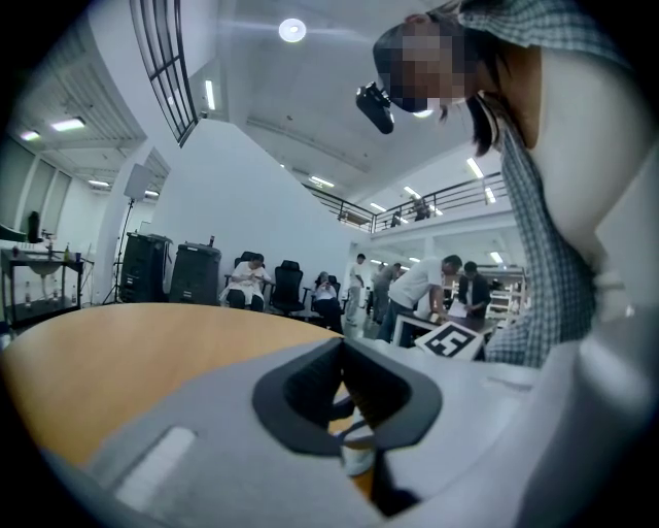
what is distance of the spot at x=314, y=140 to the camera 440 centimeters
Distance to the spot at x=298, y=276 exceeds distance to the spot at x=246, y=325 by how much? 196 centimeters
Give a pixel on any table, and its distance along the optical axis in cm. Don't guess: give unknown if it isn't shown. x=216, y=345, 34 centimeters
